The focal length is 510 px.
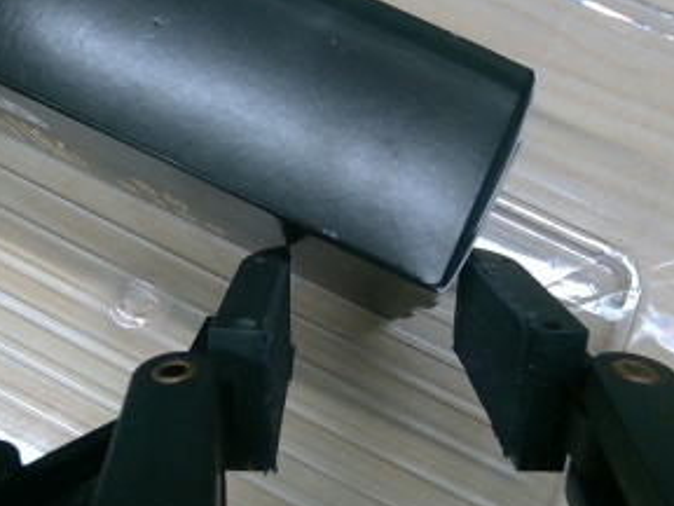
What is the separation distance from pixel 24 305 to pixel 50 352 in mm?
15

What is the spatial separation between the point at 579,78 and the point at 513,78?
0.086 metres

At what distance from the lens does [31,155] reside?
0.488ft

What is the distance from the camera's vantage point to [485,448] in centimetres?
13.8

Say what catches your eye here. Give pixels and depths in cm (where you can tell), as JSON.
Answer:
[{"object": "clear tray", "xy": [12, 326]}, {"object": "black box", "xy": [223, 104], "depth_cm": 8.2}]

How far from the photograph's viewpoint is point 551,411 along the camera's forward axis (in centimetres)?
7.4

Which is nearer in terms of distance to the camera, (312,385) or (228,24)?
(228,24)

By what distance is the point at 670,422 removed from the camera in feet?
0.192

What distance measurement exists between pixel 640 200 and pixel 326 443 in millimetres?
120

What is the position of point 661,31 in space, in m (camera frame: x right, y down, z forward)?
(0.110, -0.075, 0.173)

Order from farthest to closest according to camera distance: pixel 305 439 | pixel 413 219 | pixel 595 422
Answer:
pixel 305 439 > pixel 413 219 > pixel 595 422

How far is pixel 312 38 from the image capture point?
8.4 centimetres

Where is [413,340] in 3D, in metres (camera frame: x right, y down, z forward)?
(0.021, 0.025, 0.143)

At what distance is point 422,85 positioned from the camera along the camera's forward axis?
83 millimetres

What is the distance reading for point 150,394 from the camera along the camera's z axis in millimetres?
64

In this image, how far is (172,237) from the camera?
0.146 m

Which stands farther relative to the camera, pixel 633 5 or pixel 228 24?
pixel 633 5

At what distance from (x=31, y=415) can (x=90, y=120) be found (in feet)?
0.275
